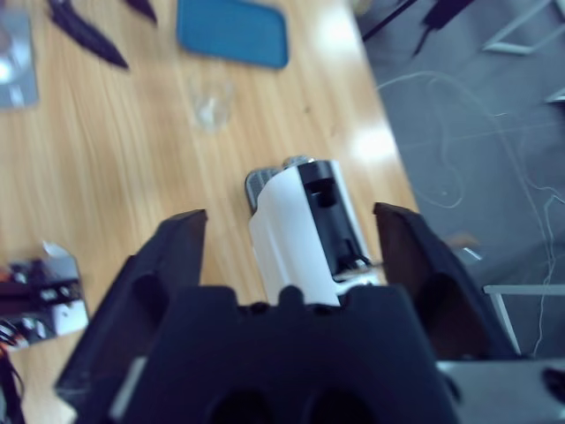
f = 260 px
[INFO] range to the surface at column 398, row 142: 171 centimeters
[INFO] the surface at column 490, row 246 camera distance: 179 centimeters
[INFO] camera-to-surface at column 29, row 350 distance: 36 centimeters
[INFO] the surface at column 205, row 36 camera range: 55 centimeters
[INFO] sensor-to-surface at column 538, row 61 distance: 261 centimeters
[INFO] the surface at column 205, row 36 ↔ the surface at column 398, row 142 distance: 147 centimeters
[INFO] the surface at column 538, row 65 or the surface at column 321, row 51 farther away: the surface at column 538, row 65
